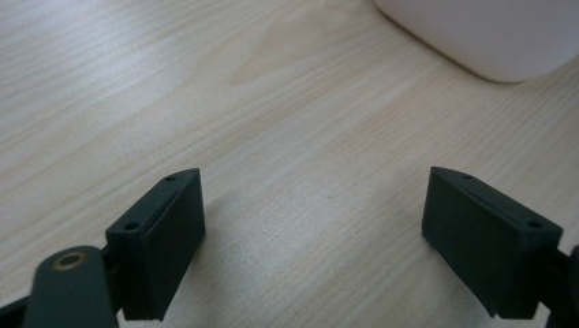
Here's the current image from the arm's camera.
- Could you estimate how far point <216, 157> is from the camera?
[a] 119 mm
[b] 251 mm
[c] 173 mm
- a
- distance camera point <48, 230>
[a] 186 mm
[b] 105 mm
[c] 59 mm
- b
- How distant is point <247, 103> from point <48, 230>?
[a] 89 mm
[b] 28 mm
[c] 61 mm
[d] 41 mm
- a
